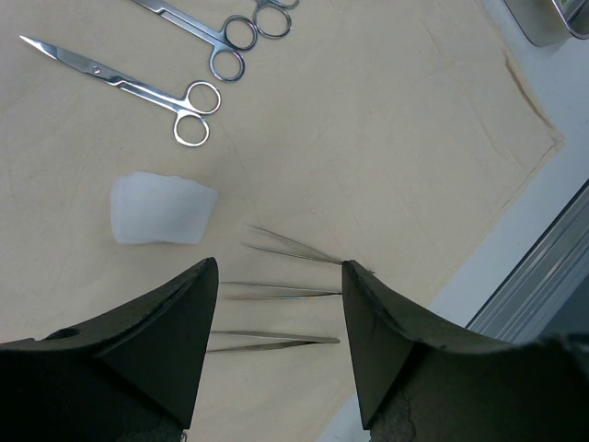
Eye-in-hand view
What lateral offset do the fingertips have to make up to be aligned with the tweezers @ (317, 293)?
2.7cm to the right
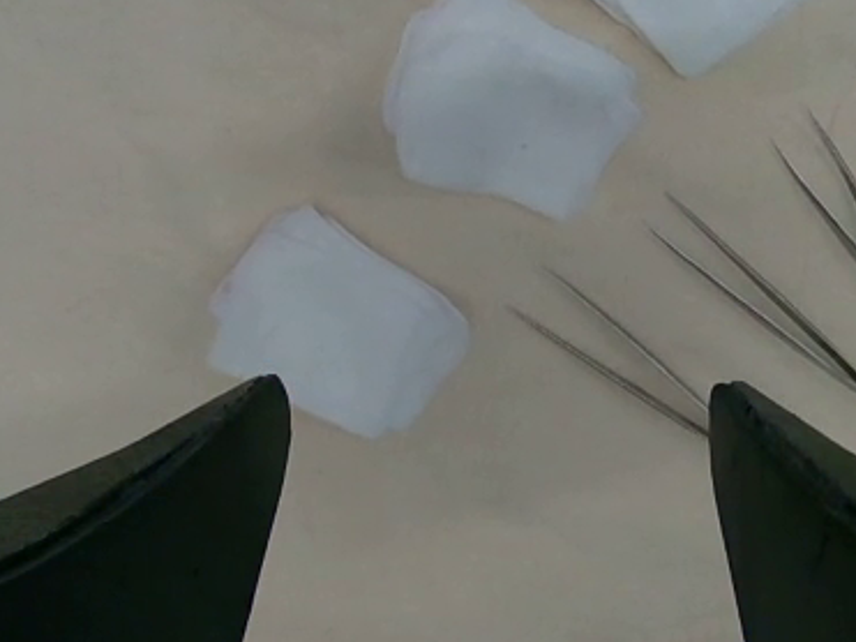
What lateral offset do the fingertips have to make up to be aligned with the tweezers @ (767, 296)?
8.6cm to the right
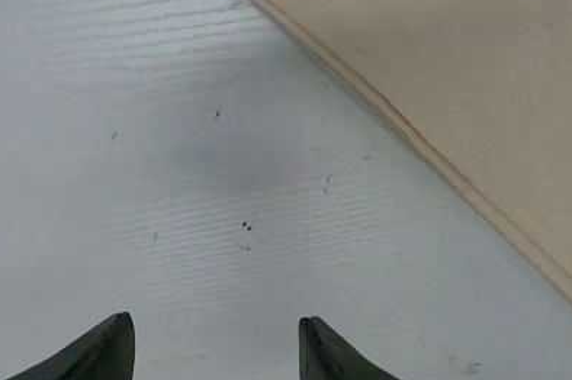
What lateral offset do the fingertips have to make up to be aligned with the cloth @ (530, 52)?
12.2cm to the right
